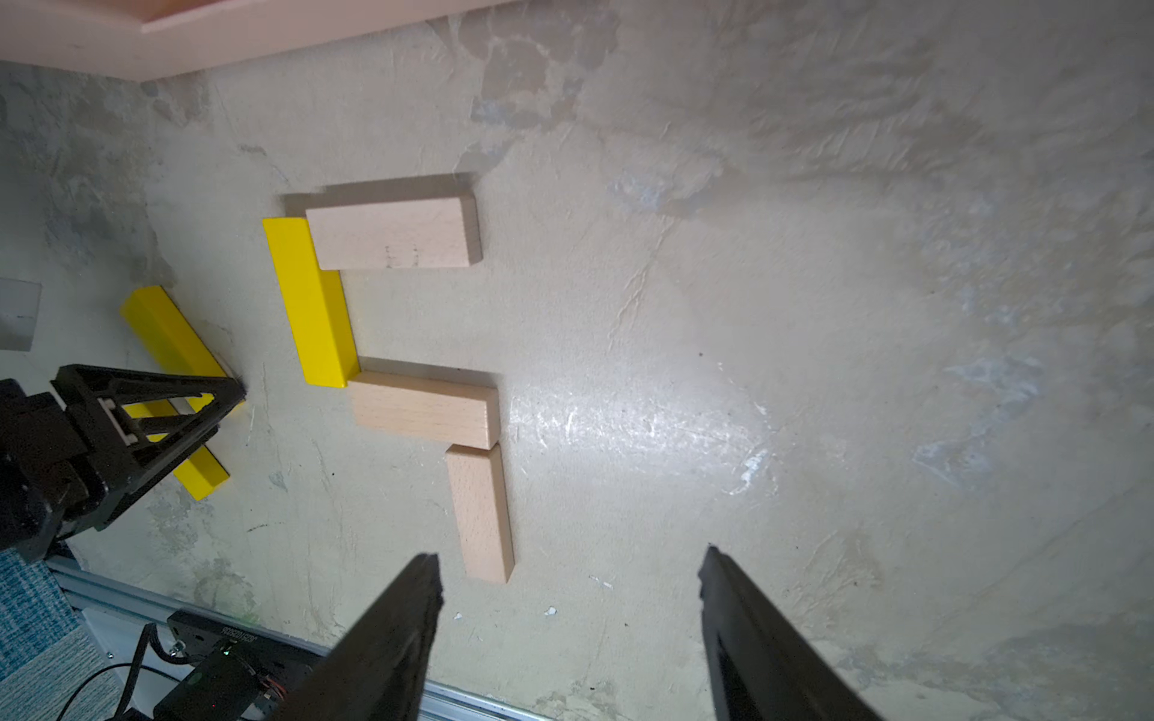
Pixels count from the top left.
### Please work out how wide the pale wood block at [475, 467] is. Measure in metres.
0.033 meters

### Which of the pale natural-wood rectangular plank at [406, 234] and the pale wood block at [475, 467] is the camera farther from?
the pale wood block

